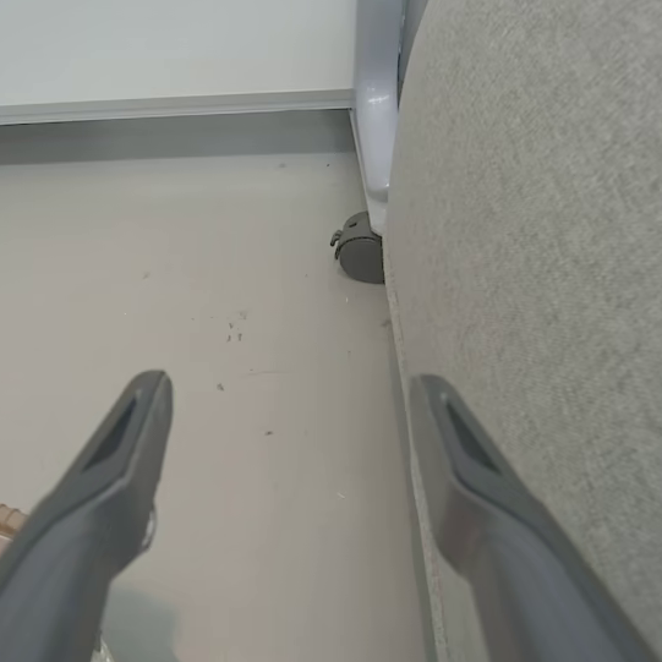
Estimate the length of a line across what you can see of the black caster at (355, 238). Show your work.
Real size ~ 5.7 cm
Edge pixels: (354, 215), (358, 281)
Apparent size = sqrt((358 - 354)**2 + (281 - 215)**2) = 66 px
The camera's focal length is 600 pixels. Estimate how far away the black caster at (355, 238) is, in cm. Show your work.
Depth = focal length * real size / apparent size = 600 * 5.7 / 66 = 51.8 cm
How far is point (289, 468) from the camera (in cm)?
41.7
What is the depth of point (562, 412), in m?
0.137
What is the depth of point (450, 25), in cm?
24.7
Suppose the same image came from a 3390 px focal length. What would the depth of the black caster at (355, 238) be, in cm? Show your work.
Depth = focal length * real size / apparent size = 3390 * 5.7 / 66 = 292.8 cm
